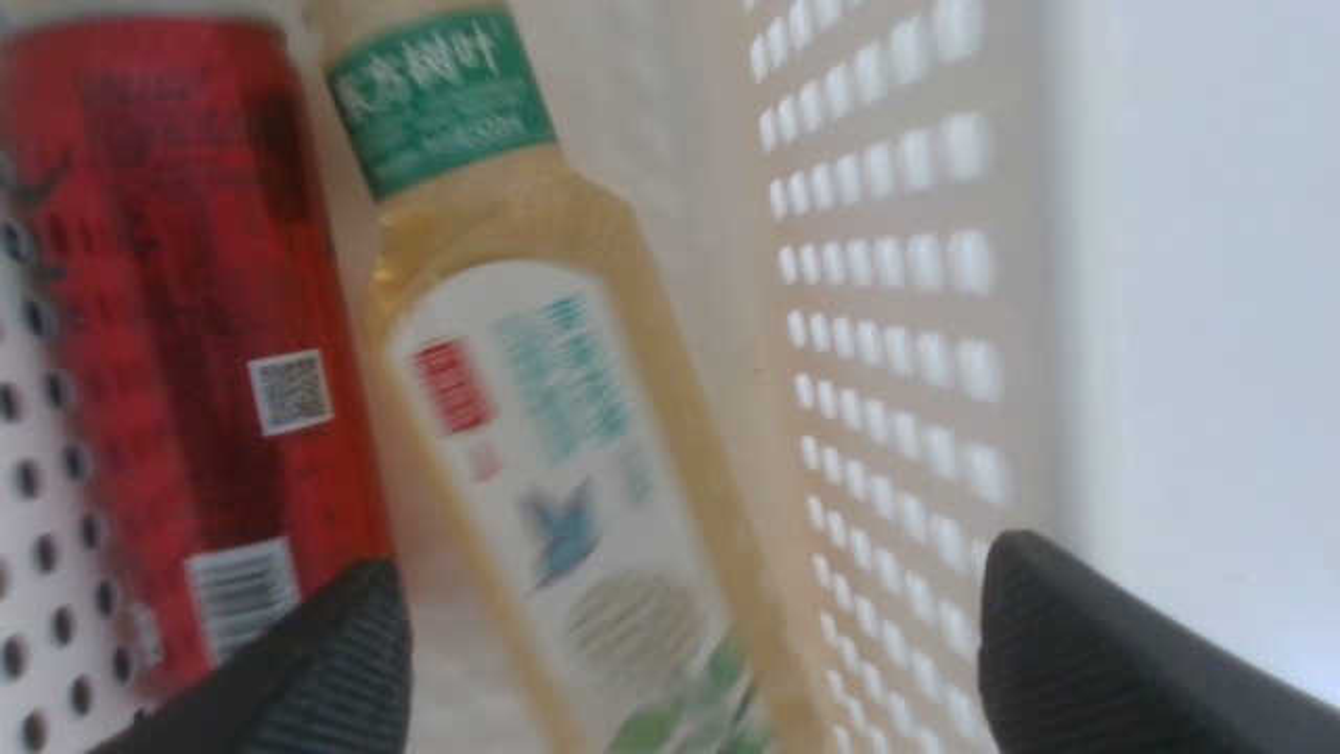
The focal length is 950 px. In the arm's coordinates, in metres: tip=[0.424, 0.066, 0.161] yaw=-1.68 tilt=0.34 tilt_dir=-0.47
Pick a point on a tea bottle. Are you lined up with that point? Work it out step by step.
Tea bottle: pixel (543, 461)
Going straight down, the gripper lands at: (652, 523)
Error right in the picture ≈ -0.021 m
Error up in the picture ≈ 0.013 m
Picture right, in the arm's axes = (cos(yaw), sin(yaw)) = (cos(-1.68), sin(-1.68)) = (-0.109, -0.994)
Picture up, in the arm's axes = (-sin(yaw), cos(yaw)) = (0.994, -0.109)
Move = error right × picture right + error up × picture up = -0.021 × (-0.109, -0.994) + 0.013 × (0.994, -0.109) = (0.015, 0.019) m
Target = tip + move = (0.424, 0.066) + (0.015, 0.019) = (0.439, 0.085) m
Length of the move = √(0.015² + 0.019²) = 0.024 m
Lined up (within 0.02 m)? 0.024 ≥ 0.02, so no
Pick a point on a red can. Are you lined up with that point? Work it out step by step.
Red can: pixel (170, 359)
Going straight down, the gripper lands at: (652, 523)
Error right in the picture ≈ -0.089 m
Error up in the picture ≈ 0.034 m
Picture right, in the arm's axes = (cos(yaw), sin(yaw)) = (cos(-1.68), sin(-1.68)) = (-0.109, -0.994)
Picture up, in the arm's axes = (-sin(yaw), cos(yaw)) = (0.994, -0.109)
Move = error right × picture right + error up × picture up = -0.089 × (-0.109, -0.994) + 0.034 × (0.994, -0.109) = (0.043, 0.085) m
Target = tip + move = (0.424, 0.066) + (0.043, 0.085) = (0.467, 0.151) m
Length of the move = √(0.043² + 0.085²) = 0.095 m
Lined up (within 0.02 m)? 0.095 ≥ 0.02, so no
